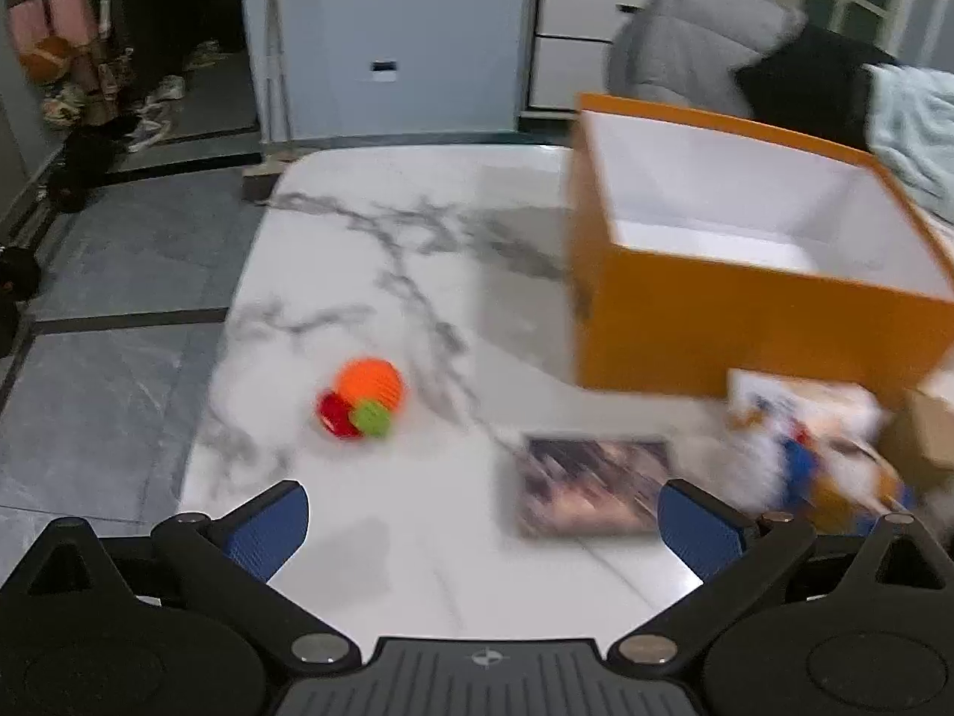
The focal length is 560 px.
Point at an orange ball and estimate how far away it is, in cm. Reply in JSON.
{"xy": [375, 380], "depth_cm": 30.8}
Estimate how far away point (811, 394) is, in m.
0.304
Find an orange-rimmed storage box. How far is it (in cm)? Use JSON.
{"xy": [724, 242], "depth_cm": 45.3}
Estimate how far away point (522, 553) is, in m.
0.270
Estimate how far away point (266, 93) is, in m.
1.455
